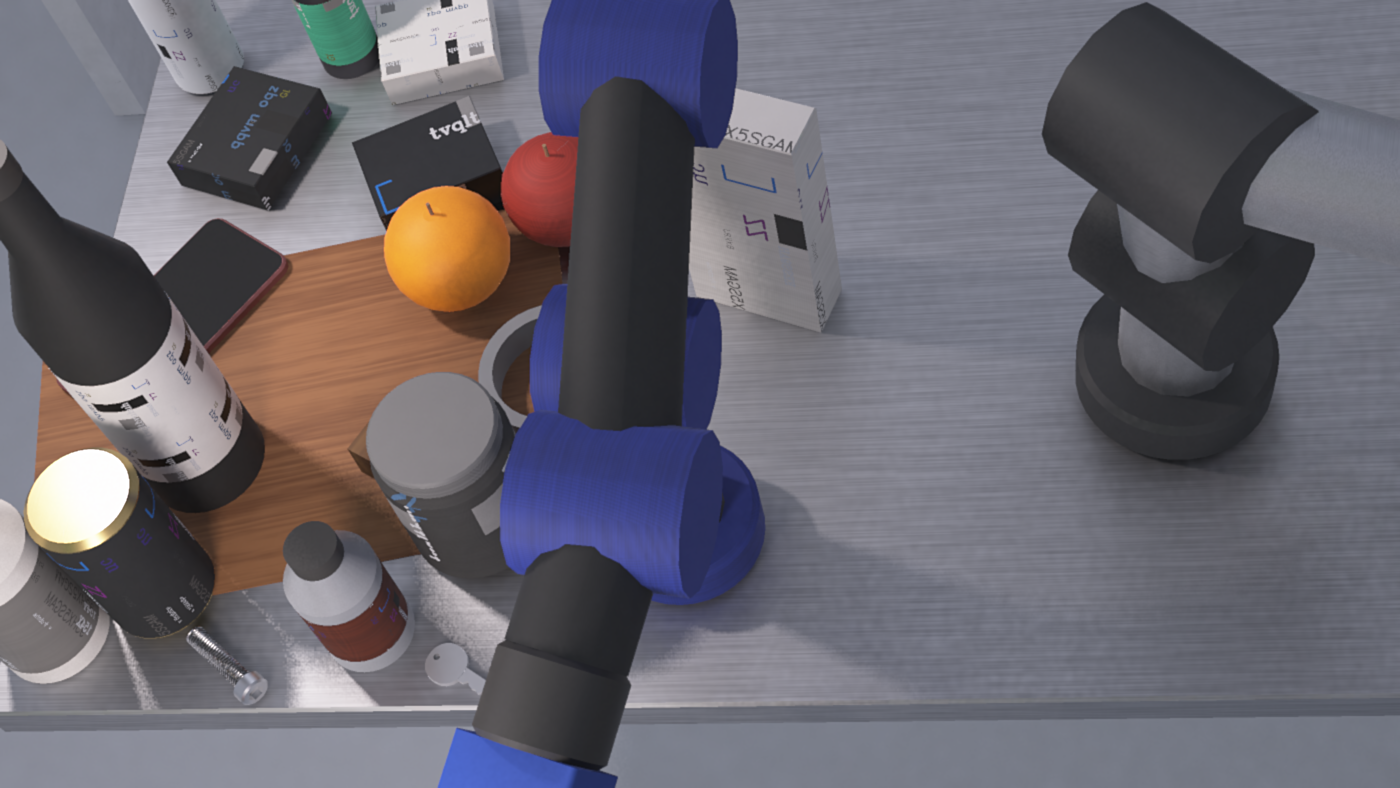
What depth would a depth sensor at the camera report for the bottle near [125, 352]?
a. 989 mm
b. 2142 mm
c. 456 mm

a

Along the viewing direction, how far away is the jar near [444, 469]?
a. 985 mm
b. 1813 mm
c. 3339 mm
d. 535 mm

a

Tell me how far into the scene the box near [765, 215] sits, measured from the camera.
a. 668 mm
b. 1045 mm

b

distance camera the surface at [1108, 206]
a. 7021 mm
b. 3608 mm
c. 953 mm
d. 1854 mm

c

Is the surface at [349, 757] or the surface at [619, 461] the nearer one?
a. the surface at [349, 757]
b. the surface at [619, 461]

b

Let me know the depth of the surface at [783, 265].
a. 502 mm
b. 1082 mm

b

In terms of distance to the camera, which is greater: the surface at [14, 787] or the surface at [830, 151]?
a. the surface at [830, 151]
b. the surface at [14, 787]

b

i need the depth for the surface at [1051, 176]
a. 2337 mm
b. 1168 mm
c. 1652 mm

b

